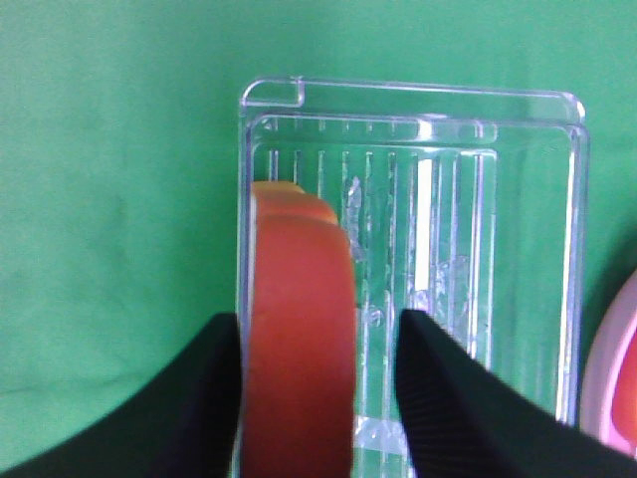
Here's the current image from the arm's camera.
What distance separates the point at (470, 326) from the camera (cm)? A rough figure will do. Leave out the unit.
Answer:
24
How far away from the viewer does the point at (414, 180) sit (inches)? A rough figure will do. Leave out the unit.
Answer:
9
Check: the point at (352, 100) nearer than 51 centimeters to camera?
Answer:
yes
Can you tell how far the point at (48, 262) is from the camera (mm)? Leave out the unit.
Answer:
197
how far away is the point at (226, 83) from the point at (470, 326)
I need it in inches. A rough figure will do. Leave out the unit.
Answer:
6
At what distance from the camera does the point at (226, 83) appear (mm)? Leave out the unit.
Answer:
209
